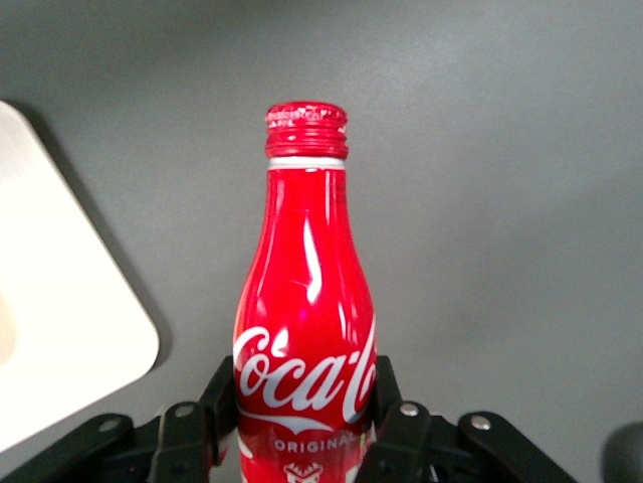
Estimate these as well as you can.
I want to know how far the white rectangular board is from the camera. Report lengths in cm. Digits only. 34.6
